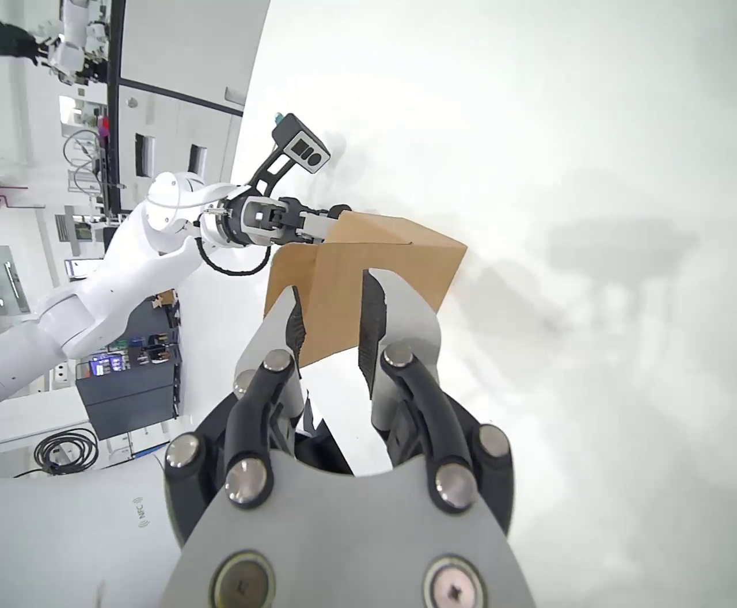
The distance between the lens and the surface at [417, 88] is 26cm.
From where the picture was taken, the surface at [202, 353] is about 338cm away.
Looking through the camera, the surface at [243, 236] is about 33cm away.
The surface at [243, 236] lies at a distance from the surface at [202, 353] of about 356cm.
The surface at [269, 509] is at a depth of 6cm.
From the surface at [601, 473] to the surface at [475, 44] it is 34cm.
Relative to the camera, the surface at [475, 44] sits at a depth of 21cm.
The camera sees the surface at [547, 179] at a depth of 19cm.
